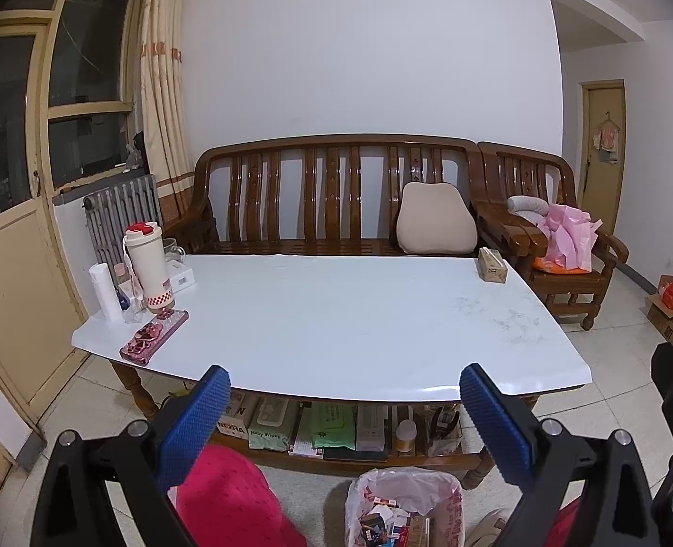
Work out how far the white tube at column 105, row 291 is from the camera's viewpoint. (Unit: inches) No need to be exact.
about 19 in

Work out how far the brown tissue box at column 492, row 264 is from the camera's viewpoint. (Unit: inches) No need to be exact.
about 25 in

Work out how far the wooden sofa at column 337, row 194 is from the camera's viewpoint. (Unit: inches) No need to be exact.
about 61 in

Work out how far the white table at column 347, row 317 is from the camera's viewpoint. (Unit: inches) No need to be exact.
about 21 in

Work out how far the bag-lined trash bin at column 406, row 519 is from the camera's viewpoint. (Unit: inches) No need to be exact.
about 20 in

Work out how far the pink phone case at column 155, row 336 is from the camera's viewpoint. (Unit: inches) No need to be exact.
about 18 in

